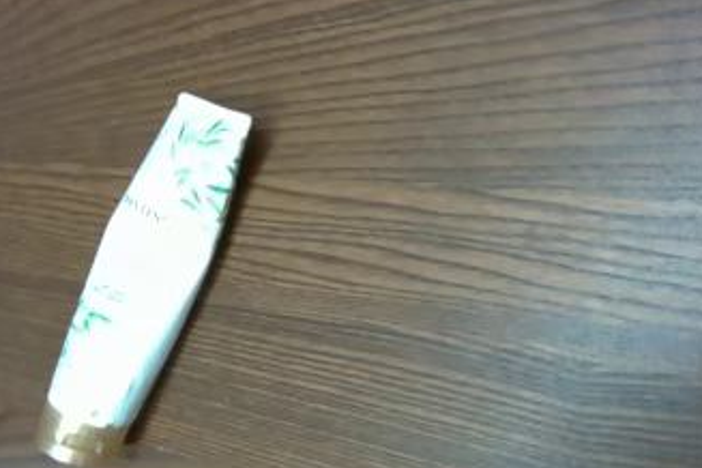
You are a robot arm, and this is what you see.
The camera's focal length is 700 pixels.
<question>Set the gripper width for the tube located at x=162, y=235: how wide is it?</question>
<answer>6.0 centimeters.</answer>
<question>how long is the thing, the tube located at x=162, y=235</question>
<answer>21.2 centimeters.</answer>
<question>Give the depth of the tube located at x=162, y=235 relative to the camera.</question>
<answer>37.2 centimeters.</answer>
